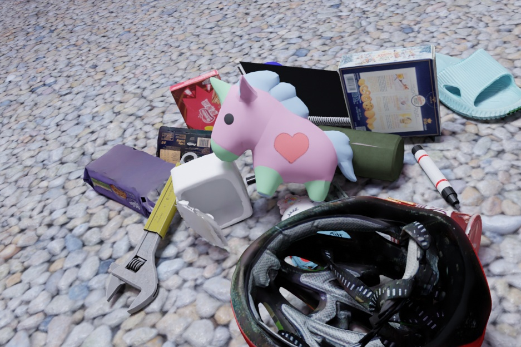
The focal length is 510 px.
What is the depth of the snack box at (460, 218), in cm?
64.4
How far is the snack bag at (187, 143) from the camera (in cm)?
91.1
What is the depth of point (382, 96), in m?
0.785
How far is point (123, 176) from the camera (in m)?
0.854
